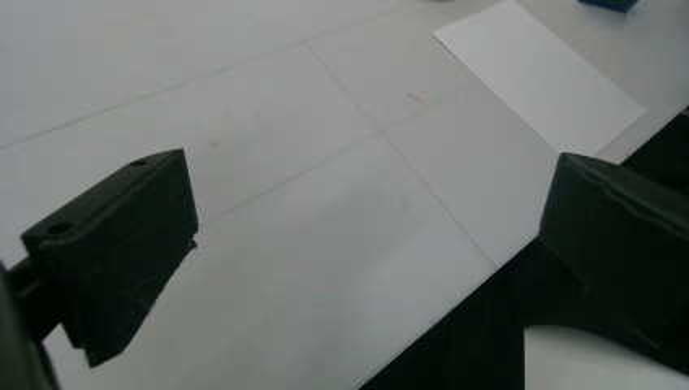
Question: How much distance separates the camera from the point at (283, 54)? [centimetres] Just the number.
Answer: 24.3

Question: Tell me the distance from the camera to the point at (241, 296). [centimetres] Just the number.
Answer: 16.8

Question: Checking: how far is the point at (649, 156) from my camera right now? [centimetres] Just the number.
Answer: 26.9

Question: depth of the point at (275, 25)
[centimetres] Just the number.
Answer: 25.5

